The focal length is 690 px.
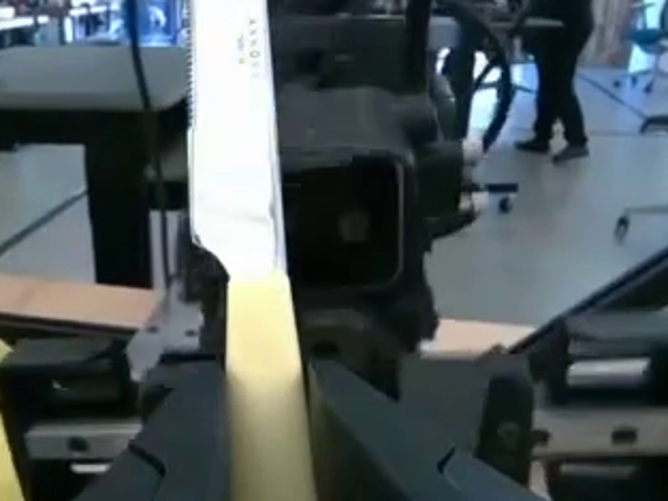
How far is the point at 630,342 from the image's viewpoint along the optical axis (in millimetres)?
173

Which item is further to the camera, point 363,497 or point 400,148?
point 400,148

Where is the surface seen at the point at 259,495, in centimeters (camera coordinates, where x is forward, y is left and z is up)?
(8.9, 1.0, -3.2)

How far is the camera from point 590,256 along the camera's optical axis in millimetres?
2929

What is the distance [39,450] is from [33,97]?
673mm

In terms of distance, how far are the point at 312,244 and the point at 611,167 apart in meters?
4.195

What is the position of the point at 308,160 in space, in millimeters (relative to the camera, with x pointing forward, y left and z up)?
(168, 7, 21)

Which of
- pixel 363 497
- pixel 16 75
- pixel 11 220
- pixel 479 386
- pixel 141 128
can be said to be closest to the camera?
pixel 363 497

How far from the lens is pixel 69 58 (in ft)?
3.239

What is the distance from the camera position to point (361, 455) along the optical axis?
7.9 cm

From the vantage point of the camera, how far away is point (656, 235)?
320.6cm

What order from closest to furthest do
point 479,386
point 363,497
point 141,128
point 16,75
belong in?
point 363,497
point 479,386
point 141,128
point 16,75

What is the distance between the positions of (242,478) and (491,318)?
2.377 metres

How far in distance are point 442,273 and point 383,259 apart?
256.0 centimetres

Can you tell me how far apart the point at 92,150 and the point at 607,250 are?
8.503ft

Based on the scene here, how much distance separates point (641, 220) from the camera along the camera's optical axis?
3370mm

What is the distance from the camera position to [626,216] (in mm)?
3188

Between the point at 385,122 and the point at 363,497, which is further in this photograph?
the point at 385,122

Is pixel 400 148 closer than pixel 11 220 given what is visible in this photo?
Yes

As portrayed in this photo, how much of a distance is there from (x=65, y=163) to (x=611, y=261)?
279.5cm

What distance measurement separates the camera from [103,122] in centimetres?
74.9

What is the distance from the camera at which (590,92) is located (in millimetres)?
5117

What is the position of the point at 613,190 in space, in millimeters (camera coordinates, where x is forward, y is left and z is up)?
(3724, -1349, 293)
